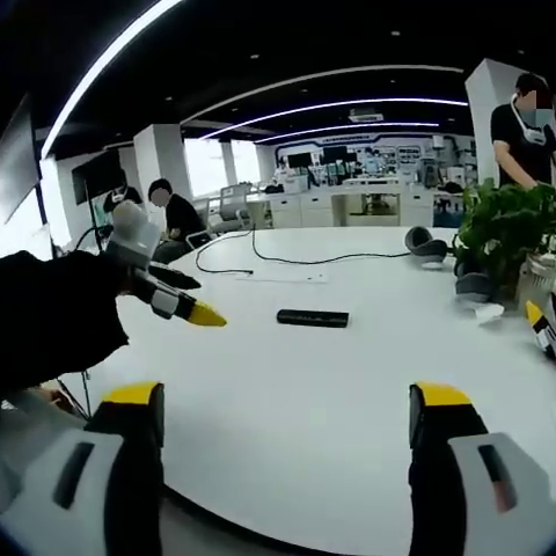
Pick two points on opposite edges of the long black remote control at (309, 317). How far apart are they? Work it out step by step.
Physical size ≈ 14.5 cm
Opposite edges: (277, 316), (347, 320)
Size in the image = sqrt((347 - 277)^2 + (320 - 316)^2) = 70 px
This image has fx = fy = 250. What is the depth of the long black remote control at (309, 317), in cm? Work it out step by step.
Depth = focal length * physical size / size in the image = 250 * 14.5 / 70 = 51.8 cm
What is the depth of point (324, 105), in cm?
402.6
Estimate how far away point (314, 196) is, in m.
2.765
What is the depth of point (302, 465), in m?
0.221
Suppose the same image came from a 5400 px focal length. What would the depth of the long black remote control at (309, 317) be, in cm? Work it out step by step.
Depth = focal length * physical size / size in the image = 5400 * 14.5 / 70 = 1118.6 cm
